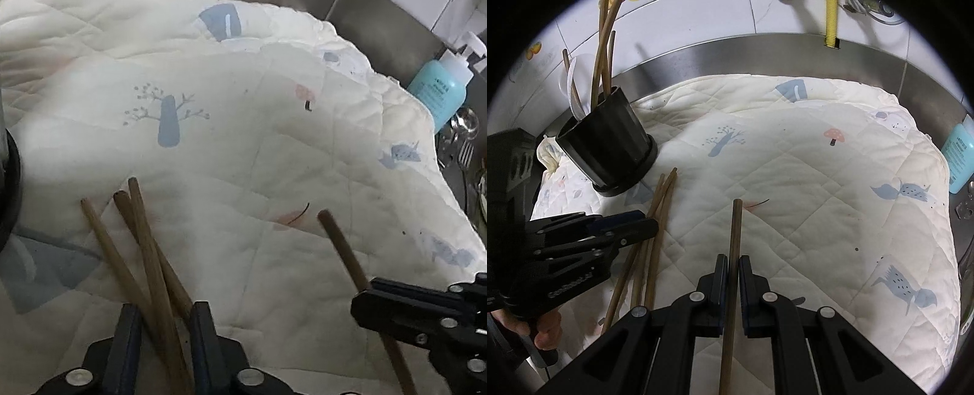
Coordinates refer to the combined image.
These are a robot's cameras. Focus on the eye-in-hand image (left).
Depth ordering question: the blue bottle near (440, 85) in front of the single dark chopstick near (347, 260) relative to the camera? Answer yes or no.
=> no
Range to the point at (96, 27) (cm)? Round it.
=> 21 cm
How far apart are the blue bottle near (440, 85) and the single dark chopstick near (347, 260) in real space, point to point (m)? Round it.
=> 0.30 m
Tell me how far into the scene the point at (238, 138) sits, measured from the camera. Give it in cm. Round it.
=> 21 cm
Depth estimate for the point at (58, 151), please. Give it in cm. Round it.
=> 15 cm
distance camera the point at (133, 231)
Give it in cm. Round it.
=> 14 cm
